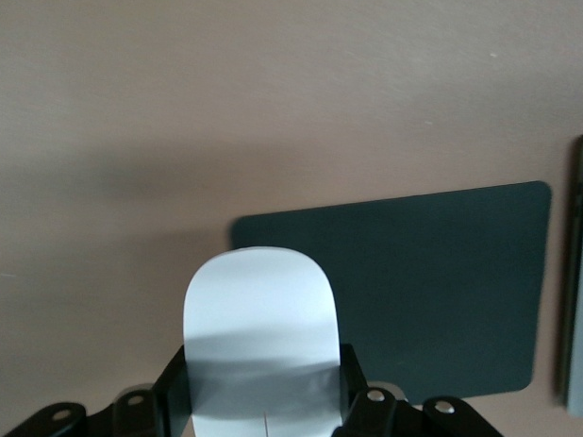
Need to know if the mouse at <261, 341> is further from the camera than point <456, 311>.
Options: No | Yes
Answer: No
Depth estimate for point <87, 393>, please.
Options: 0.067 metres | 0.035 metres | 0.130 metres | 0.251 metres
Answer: 0.251 metres
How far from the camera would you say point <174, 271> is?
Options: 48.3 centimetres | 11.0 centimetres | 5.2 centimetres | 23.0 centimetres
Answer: 23.0 centimetres
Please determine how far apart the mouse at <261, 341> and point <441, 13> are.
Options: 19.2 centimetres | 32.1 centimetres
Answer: 19.2 centimetres
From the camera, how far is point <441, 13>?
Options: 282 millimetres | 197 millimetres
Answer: 197 millimetres
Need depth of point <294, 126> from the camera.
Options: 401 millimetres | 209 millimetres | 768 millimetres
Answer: 209 millimetres
